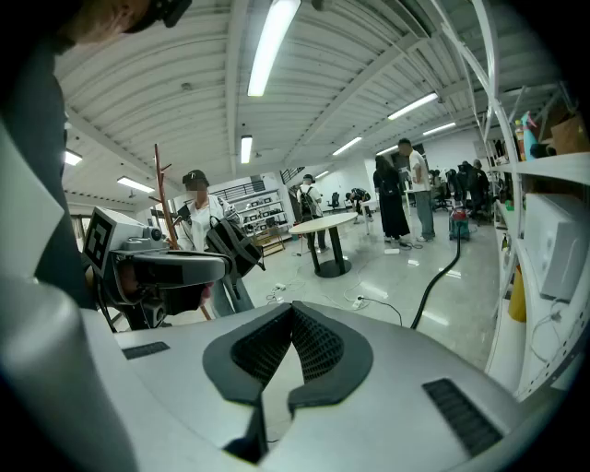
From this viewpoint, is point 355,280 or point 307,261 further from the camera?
point 307,261

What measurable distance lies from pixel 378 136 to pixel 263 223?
540.1 cm

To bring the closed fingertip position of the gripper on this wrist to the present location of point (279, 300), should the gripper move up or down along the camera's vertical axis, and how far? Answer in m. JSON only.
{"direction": "down", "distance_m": 0.799}

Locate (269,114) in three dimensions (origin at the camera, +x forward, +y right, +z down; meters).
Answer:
(2.199, -0.441, -2.294)

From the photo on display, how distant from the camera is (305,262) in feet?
8.891

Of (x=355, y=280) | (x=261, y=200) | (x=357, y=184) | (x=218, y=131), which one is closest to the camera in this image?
(x=355, y=280)

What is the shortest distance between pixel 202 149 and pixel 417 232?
16.204ft

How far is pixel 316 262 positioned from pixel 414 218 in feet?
11.307

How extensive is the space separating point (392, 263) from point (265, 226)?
378.3 centimetres

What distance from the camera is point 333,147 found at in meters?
4.531

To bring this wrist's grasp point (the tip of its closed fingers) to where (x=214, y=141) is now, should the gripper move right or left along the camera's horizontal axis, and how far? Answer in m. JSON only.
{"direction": "left", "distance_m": 1.657}

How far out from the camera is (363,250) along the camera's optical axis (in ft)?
7.978

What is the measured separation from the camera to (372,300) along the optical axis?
121.6 centimetres

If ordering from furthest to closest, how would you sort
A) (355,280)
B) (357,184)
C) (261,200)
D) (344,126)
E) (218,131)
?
(357,184), (261,200), (344,126), (218,131), (355,280)

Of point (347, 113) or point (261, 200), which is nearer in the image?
point (347, 113)

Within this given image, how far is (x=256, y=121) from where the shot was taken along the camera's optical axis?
2.282m

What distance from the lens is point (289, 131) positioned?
3.006 metres

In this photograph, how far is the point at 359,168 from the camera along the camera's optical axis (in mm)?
5479

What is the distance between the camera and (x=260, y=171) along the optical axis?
4.638 m

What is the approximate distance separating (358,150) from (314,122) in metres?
3.610

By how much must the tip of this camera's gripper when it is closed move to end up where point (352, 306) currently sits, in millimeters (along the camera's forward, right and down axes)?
(1113, 595, 660)

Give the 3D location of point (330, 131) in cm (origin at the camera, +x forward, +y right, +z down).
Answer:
(337.5, 107.3, -290.2)

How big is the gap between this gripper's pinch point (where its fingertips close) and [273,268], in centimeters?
283.5

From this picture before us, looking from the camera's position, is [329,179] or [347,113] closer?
[347,113]

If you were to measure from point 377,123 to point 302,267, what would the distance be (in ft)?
15.022

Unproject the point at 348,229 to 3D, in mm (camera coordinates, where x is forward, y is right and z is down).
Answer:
(4289, 1769, -151)

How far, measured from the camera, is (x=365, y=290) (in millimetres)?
1387
